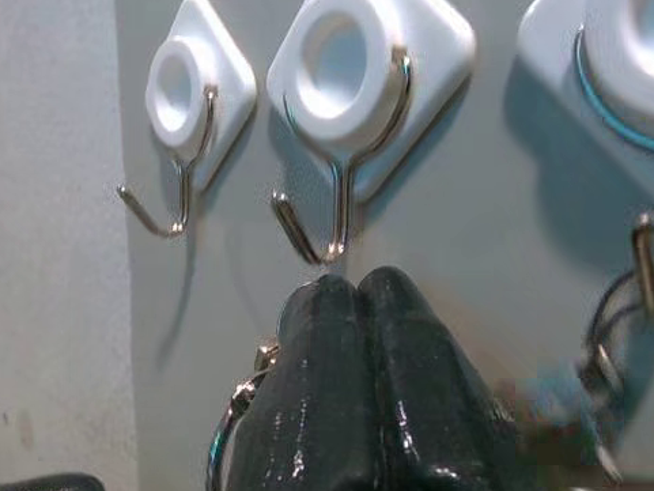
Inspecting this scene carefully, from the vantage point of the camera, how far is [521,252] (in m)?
0.097

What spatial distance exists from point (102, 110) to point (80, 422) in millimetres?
150

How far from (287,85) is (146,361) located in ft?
0.401

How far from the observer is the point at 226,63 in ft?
0.482

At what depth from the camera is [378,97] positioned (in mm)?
106

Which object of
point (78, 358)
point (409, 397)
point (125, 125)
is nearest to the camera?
point (409, 397)

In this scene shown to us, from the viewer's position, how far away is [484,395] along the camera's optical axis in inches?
2.60

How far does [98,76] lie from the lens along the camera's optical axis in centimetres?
20.8

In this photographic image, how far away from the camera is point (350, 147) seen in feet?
0.373

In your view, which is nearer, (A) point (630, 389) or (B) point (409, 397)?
(B) point (409, 397)

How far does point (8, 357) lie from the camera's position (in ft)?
1.138

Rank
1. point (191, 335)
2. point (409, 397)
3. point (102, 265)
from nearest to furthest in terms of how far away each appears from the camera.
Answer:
point (409, 397) → point (191, 335) → point (102, 265)

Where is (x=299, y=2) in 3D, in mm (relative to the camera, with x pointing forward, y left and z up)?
(125, 6, 55)

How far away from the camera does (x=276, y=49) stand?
0.434 ft

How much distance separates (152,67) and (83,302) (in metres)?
0.126

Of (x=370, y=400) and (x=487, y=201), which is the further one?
(x=487, y=201)

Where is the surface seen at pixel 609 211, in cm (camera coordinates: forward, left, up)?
(8.6, -4.4, 0.5)

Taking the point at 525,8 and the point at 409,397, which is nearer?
the point at 409,397

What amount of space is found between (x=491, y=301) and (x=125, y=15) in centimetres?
15.9

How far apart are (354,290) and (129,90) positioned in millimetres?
133

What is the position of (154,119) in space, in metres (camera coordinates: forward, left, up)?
(0.167, 0.053, 0.039)

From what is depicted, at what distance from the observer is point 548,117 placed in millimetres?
92

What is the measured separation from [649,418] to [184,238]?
128mm
